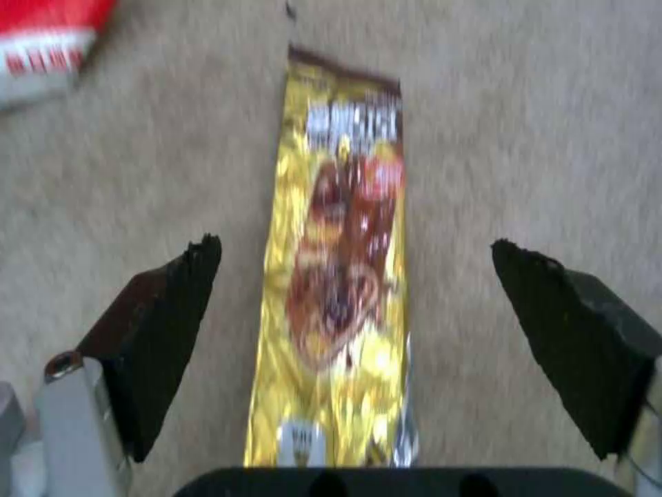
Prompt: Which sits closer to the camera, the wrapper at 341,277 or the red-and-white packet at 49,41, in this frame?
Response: the wrapper

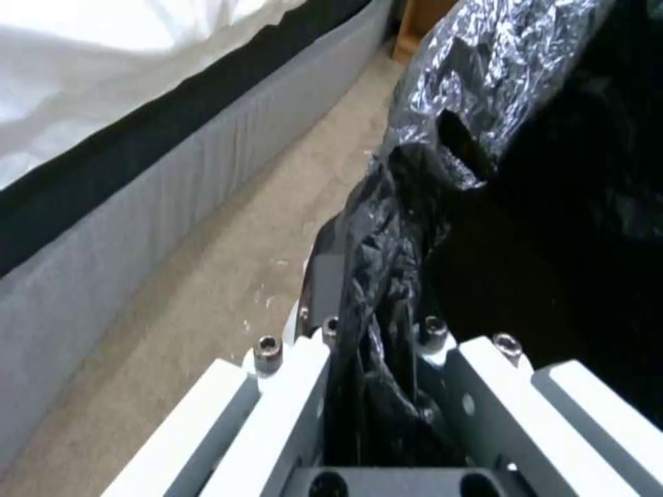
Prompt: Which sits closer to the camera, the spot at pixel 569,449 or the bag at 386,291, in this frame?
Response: the spot at pixel 569,449

